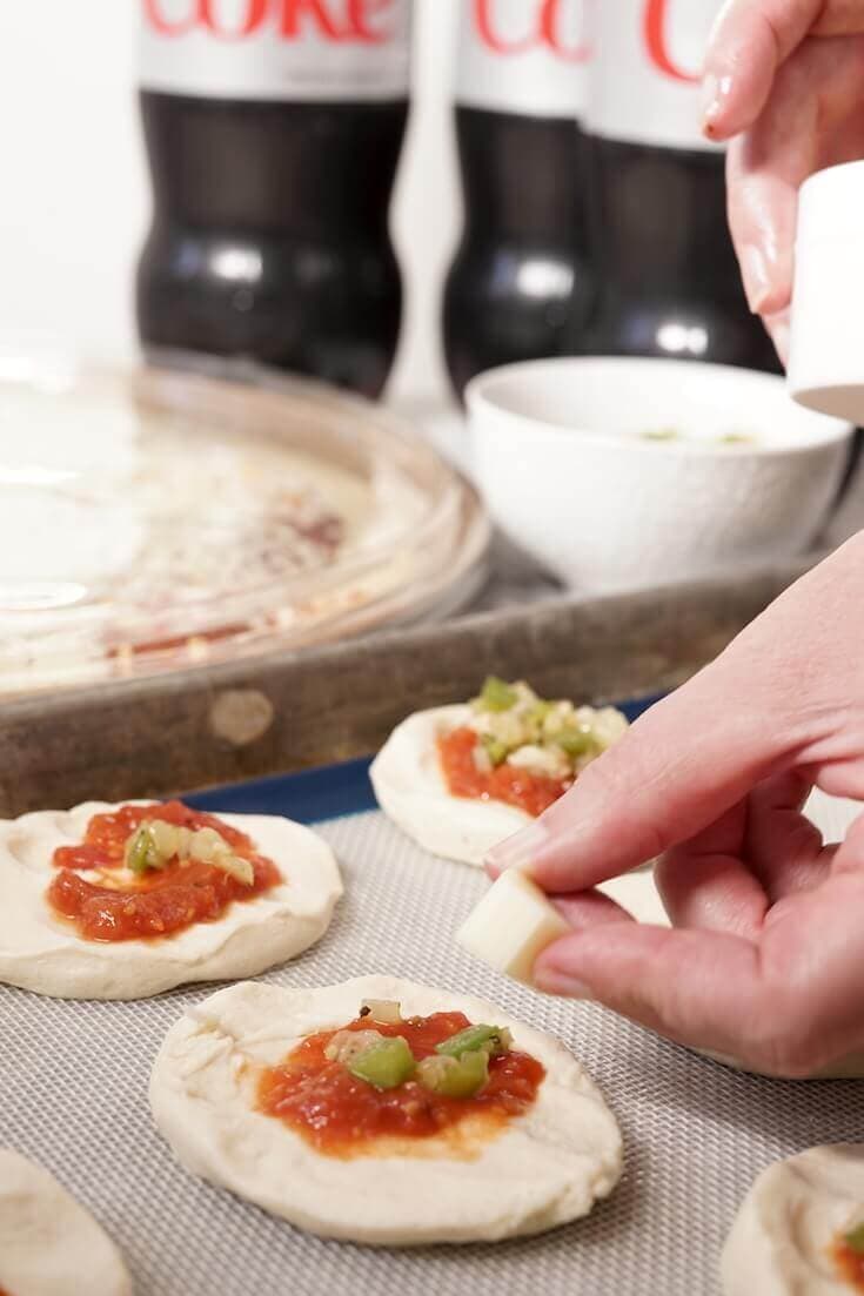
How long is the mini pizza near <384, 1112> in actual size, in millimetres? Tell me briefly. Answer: Somewhere around 100 mm.
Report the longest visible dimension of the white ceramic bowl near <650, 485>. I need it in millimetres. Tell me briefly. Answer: close to 116 mm
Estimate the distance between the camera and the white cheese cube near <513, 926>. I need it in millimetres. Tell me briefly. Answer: Approximately 514 mm.
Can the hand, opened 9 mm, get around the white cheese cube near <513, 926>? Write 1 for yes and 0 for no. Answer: 0
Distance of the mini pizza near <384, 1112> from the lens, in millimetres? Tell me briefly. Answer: The mini pizza near <384, 1112> sits about 532 mm away.
